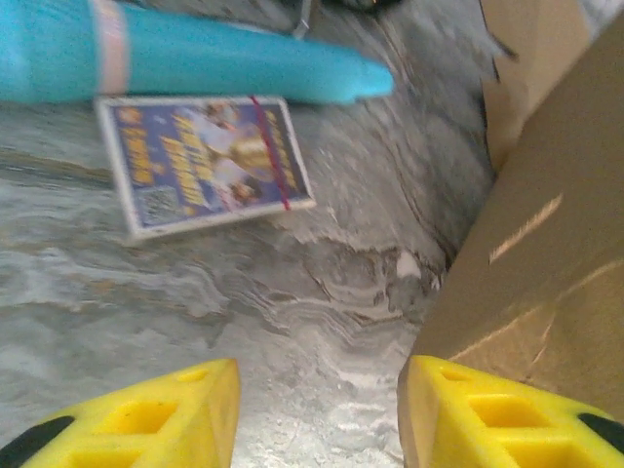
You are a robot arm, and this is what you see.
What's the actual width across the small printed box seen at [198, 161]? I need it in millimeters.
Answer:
59 mm.
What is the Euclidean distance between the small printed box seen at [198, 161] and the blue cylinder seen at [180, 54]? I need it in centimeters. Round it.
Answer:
4 cm.
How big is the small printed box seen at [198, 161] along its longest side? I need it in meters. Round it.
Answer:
0.09 m.
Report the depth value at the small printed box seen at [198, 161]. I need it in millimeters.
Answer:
168 mm.
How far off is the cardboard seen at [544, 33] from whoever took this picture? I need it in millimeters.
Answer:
467 mm.
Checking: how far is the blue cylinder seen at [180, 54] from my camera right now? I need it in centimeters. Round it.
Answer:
16 cm.
